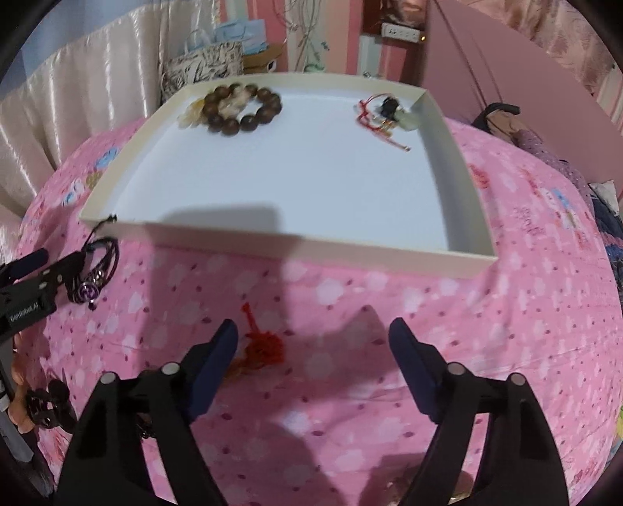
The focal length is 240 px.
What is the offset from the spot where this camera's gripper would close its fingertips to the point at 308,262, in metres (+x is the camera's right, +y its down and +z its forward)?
(-0.003, -0.032, 0.020)

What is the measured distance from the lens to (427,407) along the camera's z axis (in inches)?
2.53

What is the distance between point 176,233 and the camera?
0.138 metres

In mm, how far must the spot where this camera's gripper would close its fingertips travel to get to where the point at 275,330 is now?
23

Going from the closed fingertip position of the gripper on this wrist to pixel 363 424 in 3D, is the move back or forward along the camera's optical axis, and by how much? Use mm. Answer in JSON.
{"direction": "back", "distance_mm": 24}

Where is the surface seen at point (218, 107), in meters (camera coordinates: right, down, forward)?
(-0.102, -0.162, 0.212)

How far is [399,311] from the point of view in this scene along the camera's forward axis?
0.450ft

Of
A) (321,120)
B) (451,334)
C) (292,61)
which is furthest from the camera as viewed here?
(292,61)

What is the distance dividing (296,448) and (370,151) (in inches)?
9.28

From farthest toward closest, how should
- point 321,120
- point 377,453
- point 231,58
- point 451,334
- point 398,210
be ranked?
point 231,58
point 321,120
point 398,210
point 451,334
point 377,453

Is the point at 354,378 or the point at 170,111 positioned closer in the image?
the point at 354,378

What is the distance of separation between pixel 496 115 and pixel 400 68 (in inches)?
17.17

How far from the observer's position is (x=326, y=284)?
146 millimetres

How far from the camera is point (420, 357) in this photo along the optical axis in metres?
0.078

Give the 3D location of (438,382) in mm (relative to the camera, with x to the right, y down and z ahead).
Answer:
(43, 43, 65)

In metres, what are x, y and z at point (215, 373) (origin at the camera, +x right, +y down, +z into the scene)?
(-0.038, 0.046, 0.080)

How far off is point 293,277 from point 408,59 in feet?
3.449

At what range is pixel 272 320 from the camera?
13.5 centimetres

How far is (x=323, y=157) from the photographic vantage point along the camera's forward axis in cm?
19.9

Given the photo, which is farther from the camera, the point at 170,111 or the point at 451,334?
the point at 170,111

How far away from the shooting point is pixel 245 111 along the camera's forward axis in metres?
0.241

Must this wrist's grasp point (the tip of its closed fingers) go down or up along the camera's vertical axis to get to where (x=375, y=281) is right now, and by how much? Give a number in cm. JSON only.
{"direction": "up", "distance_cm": 2.0}

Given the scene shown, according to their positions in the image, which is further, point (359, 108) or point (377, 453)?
point (359, 108)

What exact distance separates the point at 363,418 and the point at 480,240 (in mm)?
133

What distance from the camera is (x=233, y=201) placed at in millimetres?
177

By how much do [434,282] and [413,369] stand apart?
82 millimetres

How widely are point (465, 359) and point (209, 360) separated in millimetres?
144
